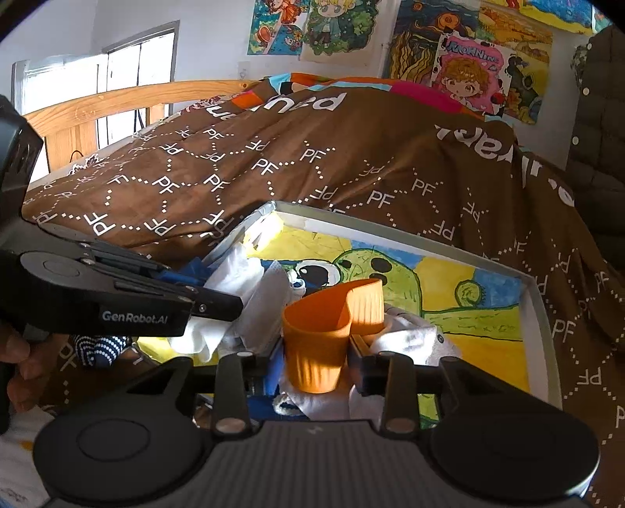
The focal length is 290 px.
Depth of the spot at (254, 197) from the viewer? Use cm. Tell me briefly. About 37.0 cm.
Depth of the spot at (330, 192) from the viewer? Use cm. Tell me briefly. About 38.5 cm.
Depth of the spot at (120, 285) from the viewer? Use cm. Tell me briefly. About 10.6 cm.
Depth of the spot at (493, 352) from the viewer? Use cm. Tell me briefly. About 23.9 cm.
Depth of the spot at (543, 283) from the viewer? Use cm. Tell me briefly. About 27.7 cm.
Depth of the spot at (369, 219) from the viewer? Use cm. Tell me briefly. About 36.6 cm.
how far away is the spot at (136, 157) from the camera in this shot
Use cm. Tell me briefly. It's 32.6 cm away.
